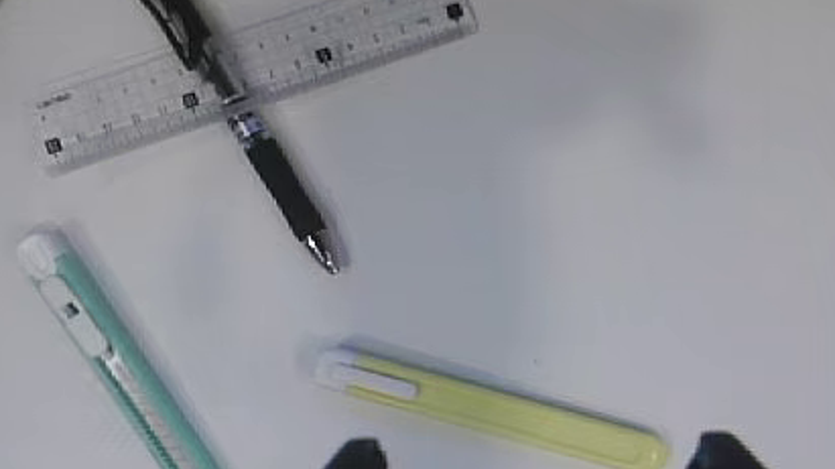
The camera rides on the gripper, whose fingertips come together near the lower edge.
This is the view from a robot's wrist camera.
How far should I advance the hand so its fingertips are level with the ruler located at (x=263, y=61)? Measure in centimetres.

The gripper's remaining advance to be level with the ruler located at (x=263, y=61) is 26.3cm.

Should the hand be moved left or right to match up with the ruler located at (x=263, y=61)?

To reach the ruler located at (x=263, y=61), the hand has to go left.

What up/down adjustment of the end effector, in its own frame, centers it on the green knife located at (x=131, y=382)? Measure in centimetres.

The TCP, moving up or down in gripper coordinates to center on the green knife located at (x=131, y=382), needs to go 11.9cm down.

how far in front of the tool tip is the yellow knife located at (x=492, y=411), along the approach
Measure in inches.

The forward offset of the yellow knife located at (x=492, y=411) from the gripper's fingertips along the gripper's pointing direction is 7.9in.

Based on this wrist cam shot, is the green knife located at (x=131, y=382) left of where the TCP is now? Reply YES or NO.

YES

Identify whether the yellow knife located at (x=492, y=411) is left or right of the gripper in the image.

To center on the yellow knife located at (x=492, y=411), the arm must translate left.

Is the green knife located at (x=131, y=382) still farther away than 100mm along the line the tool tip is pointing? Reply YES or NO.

YES

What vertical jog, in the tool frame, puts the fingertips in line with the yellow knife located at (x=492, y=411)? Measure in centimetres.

The gripper's vertical error to the yellow knife located at (x=492, y=411), expressed in its own frame, is 12.4cm down.

